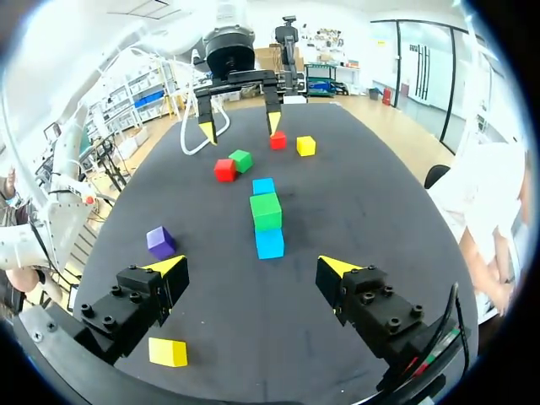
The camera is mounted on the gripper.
Suppose the purple cube at <160, 242> is moved to where the green cube at <265, 206> now sits. Which way does it go in the image, left or right?
A: left
B: right
B

First claim: the blue cube at <268, 240> is closer to the camera than the yellow cube at <306, 143>. Second claim: the yellow cube at <306, 143> is closer to the camera than the blue cube at <268, 240>. Which should be rejected, the first claim or the second claim?
A: the first claim
B: the second claim
B

Which direction, right or left as seen by the camera, moves the green cube at <265, 206> horizontally farther from the purple cube at <160, 242>?
A: right
B: left
A

Suppose a sound pulse were emitted from the camera. Which would it hit sooner, the blue cube at <268, 240> or the yellow cube at <306, 143>?
A: the blue cube
B: the yellow cube
A

